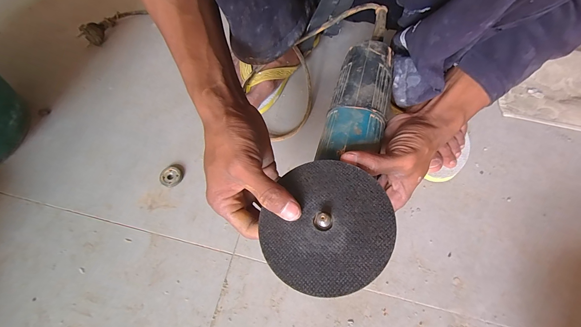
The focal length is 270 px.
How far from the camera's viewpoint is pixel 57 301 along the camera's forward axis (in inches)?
12.74

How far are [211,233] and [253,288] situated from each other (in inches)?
3.51

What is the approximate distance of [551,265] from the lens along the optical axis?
1.147 feet

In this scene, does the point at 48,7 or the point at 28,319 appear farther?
the point at 48,7

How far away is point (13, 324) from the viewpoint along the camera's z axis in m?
0.312

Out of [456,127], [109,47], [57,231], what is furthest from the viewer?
[109,47]

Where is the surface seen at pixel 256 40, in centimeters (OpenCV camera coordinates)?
(-3.8, -13.5, 29.3)

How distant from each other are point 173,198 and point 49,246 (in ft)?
0.535

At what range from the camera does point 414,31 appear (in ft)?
0.766

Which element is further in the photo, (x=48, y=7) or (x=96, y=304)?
(x=48, y=7)

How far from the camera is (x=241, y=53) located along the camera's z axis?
1.033 ft

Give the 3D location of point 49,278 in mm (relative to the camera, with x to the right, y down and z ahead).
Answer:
(-303, 144, 335)

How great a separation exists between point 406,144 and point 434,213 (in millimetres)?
190

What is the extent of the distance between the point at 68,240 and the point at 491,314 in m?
0.544

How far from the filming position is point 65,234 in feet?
1.160

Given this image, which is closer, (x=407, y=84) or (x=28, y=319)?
(x=407, y=84)

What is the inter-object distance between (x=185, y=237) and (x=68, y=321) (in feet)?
0.515

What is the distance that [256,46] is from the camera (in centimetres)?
30.2

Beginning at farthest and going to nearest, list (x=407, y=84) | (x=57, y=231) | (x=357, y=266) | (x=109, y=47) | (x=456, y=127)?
(x=109, y=47), (x=57, y=231), (x=407, y=84), (x=456, y=127), (x=357, y=266)

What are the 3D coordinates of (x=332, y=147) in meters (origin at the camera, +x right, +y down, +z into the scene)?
(0.040, -0.016, 0.257)

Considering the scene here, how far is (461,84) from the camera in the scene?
257 millimetres

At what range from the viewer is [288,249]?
20.5 cm

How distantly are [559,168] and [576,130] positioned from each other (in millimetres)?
84
